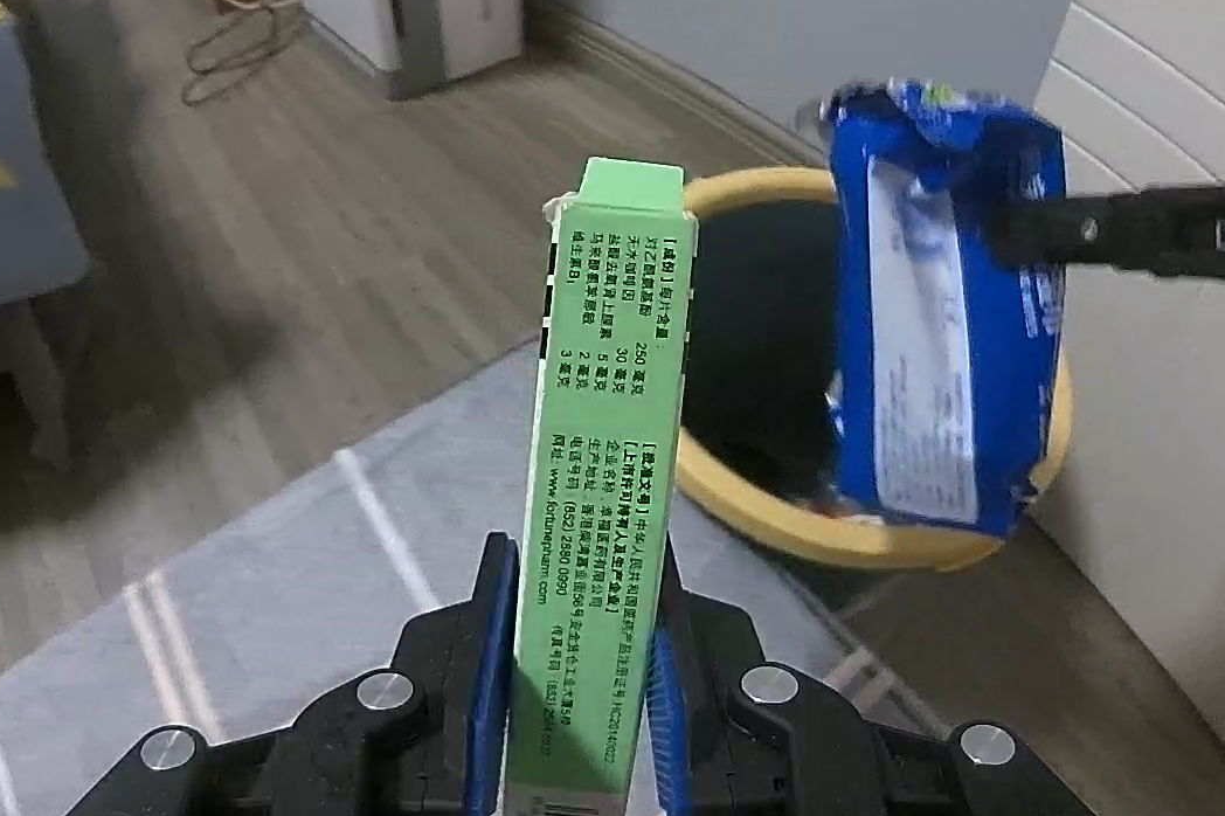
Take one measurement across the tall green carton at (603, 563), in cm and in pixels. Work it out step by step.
Real size ≈ 1.8 cm
Opposite edges: (519, 556), (662, 569)
Size in the image = √((662 - 519)² + (569 - 556)²) = 144 px
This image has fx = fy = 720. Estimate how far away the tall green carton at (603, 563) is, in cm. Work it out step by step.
Distance = focal length · real size / size in the image = 720 · 1.8 / 144 = 9.0 cm
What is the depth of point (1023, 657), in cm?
48.3
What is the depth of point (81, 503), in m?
0.566
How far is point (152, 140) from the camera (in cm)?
94.2
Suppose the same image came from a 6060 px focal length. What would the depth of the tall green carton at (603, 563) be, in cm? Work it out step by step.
Distance = focal length · real size / size in the image = 6060 · 1.8 / 144 = 75.8 cm
